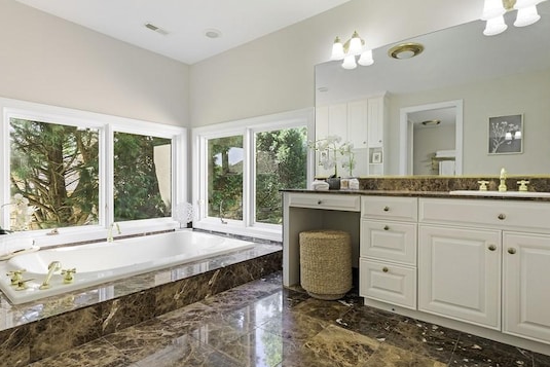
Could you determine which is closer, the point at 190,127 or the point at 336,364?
the point at 336,364

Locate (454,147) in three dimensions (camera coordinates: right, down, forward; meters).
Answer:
(1.33, -0.27, 2.20)

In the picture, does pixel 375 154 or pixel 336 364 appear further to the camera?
pixel 375 154

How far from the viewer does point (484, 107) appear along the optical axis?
2107 mm

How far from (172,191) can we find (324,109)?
7.80 ft

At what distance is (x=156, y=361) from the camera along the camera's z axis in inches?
58.7

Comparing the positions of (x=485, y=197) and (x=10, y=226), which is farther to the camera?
(x=10, y=226)

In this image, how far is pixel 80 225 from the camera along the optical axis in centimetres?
323

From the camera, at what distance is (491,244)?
163cm

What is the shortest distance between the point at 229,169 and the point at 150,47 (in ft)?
5.58

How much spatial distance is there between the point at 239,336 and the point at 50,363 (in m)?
0.92

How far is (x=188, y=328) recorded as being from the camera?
181 cm

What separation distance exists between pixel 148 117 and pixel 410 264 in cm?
326

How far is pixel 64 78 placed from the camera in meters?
2.98

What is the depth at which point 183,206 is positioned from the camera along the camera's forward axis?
3.92m

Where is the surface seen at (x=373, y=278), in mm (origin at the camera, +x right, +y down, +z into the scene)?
(694, 665, 2088)

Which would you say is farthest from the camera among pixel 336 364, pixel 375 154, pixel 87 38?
pixel 87 38

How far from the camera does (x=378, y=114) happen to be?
101 inches

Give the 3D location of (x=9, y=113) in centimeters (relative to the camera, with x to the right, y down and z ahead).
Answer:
(-239, -63, 273)

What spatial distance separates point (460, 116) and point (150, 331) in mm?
2544

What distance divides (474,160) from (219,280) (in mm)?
2091

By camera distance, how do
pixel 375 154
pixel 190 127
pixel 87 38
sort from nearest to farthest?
pixel 375 154 < pixel 87 38 < pixel 190 127

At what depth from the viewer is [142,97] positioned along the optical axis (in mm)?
3598
